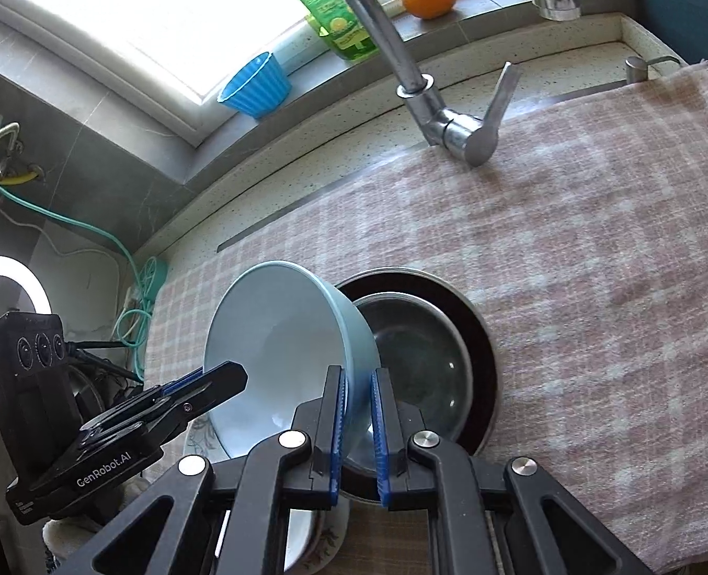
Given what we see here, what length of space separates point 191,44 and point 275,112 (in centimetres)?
24.1

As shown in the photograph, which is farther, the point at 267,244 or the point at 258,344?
the point at 267,244

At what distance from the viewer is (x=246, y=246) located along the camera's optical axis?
42.3 cm

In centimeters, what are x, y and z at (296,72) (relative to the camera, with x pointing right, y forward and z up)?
(-9.4, 44.2, 35.6)

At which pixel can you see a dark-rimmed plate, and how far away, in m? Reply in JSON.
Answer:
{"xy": [478, 330], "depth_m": 0.158}

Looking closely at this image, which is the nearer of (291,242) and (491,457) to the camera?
(491,457)

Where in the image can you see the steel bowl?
(415,367)

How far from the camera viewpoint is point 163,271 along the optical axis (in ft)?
2.041

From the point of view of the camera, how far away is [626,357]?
0.159 m

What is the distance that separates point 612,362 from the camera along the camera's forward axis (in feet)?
0.539

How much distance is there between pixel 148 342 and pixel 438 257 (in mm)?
522

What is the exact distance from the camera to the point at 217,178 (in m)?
0.519

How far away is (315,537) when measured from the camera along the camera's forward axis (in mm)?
185

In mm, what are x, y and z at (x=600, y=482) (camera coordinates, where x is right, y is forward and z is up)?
(168, 139, -131)

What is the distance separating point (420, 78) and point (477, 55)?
18.0 cm

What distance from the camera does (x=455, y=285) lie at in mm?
246

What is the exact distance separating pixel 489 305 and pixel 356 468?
148 millimetres

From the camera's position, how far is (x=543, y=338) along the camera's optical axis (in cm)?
19.8

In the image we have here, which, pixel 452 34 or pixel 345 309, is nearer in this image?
pixel 345 309
